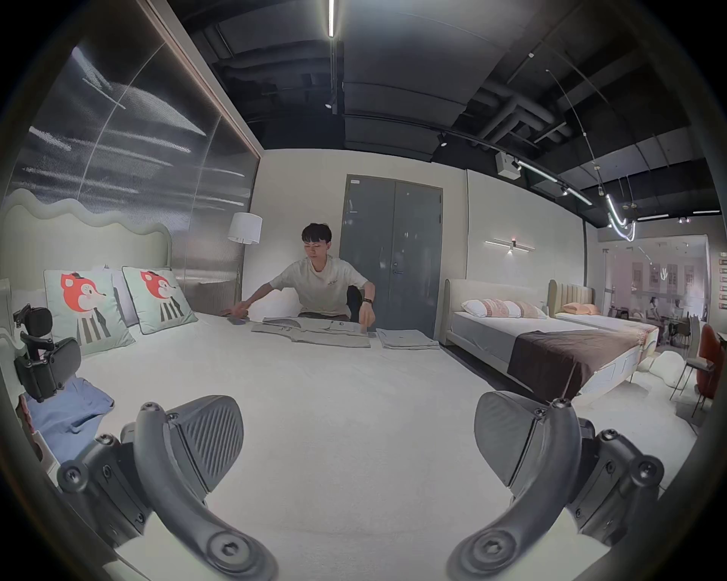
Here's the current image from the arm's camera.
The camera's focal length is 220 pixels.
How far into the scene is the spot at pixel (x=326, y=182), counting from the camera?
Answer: approx. 2.75 m
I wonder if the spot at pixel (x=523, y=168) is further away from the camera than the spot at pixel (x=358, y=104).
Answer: yes
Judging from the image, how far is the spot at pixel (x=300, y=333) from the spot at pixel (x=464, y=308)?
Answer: approx. 2.30 m
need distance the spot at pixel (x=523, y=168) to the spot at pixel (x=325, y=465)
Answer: approx. 4.99 m
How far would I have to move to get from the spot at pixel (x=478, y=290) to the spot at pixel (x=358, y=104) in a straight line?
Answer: approx. 2.83 m
